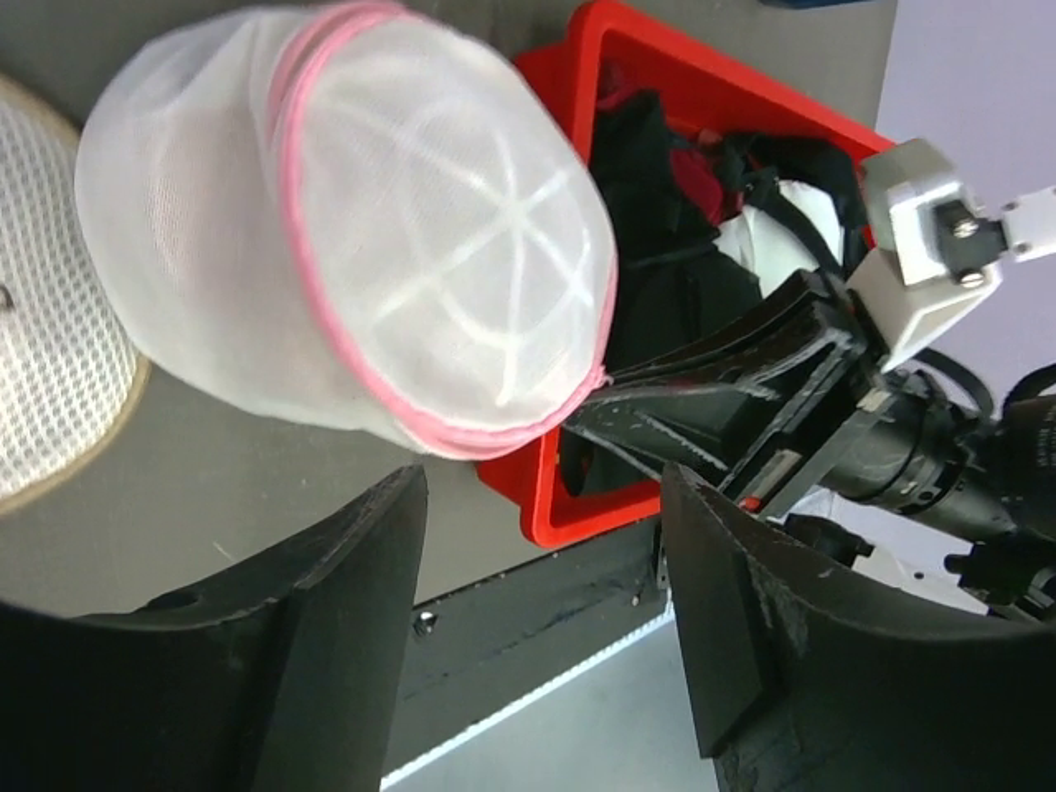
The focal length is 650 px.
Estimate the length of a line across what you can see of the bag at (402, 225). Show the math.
Physical span: about 20.1 cm
Opposite edges: (81, 152), (613, 274)
Apparent span = sqrt((613 - 81)^2 + (274 - 152)^2) = 546 px
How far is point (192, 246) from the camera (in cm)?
20.5
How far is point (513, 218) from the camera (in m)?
0.225
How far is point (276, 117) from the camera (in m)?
0.182
